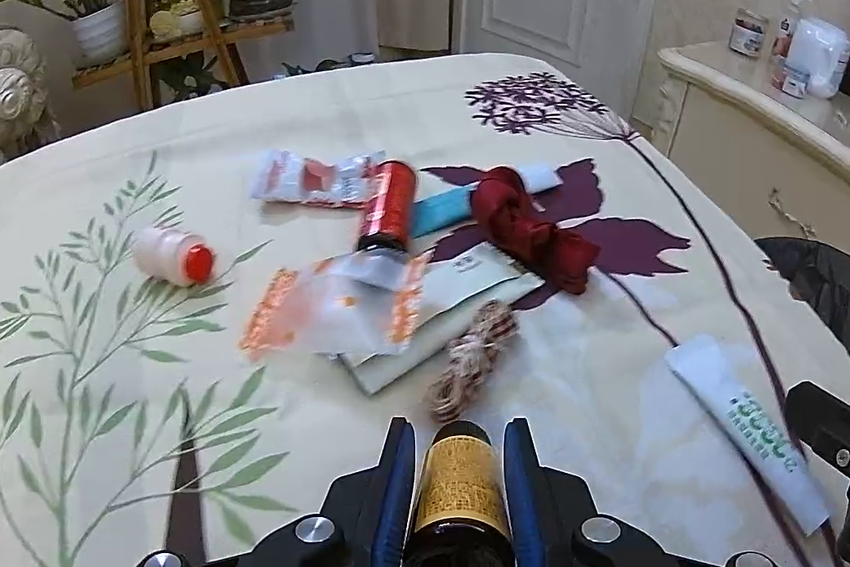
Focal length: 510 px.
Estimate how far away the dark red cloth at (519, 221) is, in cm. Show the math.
True size ≈ 6.5 cm
Endpoints: (477, 184), (587, 282)
Apparent size = √((587 − 477)² + (282 − 184)²) = 147 px
Distance from the camera = focal length × true size ÷ apparent size = 510 × 6.5 ÷ 147 = 22.6 cm
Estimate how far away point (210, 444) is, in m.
0.161
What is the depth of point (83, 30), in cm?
77.7
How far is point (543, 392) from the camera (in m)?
0.184
